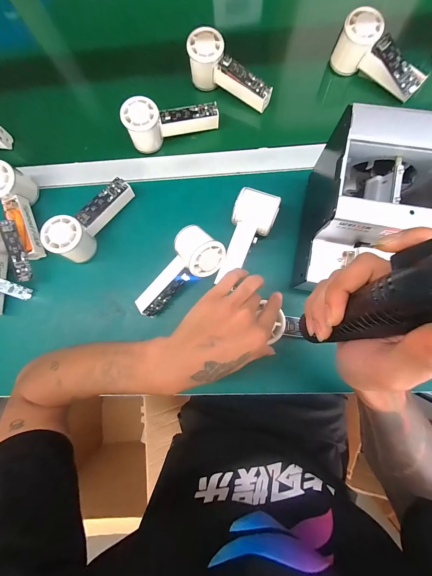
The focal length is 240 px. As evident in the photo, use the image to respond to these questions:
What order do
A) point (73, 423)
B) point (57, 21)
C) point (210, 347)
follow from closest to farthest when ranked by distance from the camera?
point (210, 347) < point (57, 21) < point (73, 423)

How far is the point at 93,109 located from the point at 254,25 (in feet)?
1.833

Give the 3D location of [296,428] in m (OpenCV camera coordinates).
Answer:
(0.142, 0.247, 0.428)

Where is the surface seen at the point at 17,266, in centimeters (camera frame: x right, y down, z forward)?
(-30.3, -3.2, 37.0)

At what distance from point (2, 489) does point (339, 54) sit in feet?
2.344

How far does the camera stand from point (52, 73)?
71.5 cm

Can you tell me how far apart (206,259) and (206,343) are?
136mm

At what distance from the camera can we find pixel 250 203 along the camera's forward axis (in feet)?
1.111

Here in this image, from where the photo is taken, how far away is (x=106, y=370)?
9.87 inches

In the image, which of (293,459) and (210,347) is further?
(293,459)

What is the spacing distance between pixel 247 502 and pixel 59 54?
1.083 metres

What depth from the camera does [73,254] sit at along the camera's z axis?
36.7 cm

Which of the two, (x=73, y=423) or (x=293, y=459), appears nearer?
(x=293, y=459)

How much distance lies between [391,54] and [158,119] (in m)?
0.369

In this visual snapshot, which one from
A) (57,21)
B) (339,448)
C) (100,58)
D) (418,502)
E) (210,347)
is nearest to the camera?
(210,347)

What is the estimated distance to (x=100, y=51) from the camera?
2.217 ft

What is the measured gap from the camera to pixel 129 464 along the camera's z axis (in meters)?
1.002

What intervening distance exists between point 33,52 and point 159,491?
1114mm

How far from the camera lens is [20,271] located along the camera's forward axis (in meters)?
0.374

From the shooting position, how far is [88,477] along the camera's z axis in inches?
33.58

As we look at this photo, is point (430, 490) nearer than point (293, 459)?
Yes

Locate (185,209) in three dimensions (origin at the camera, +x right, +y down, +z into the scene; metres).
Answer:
(-0.053, -0.133, 0.413)

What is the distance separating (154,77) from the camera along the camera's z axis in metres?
0.747
